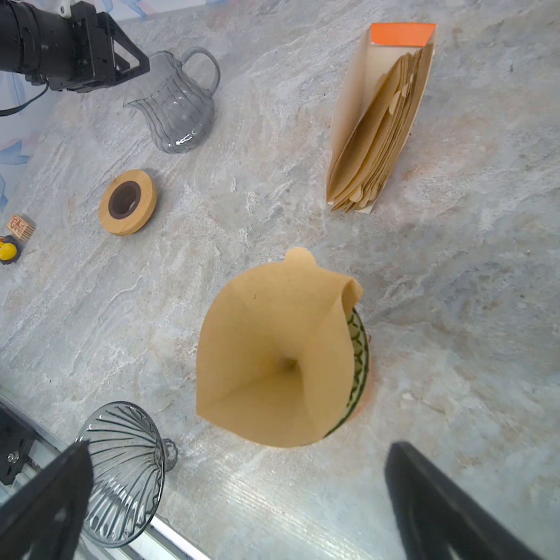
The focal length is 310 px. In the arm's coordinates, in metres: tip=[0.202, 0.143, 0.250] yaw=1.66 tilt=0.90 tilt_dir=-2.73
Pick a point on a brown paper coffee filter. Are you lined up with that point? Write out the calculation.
Brown paper coffee filter: at (275, 358)
Spot straight below the gripper: (290, 439)
Offset right in the picture ≈ -0.021 m
Offset up in the picture ≈ 0.045 m
Picture right, in the arm's axes = (cos(yaw), sin(yaw)) = (cos(1.66), sin(1.66)) = (-0.089, 0.996)
Picture up, in the arm's axes = (-sin(yaw), cos(yaw)) = (-0.996, -0.089)
Move = offset right · picture right + offset up · picture up = -0.021 · (-0.089, 0.996) + 0.045 · (-0.996, -0.089) = (-0.043, -0.025) m
Goal = tip + move = (0.202, 0.143) + (-0.043, -0.025) = (0.159, 0.118) m
Distance to move = √((-0.043)² + (-0.025)²) = 0.050 m
Lined up (within 0.02 m)? 0.050 ≥ 0.02, so no
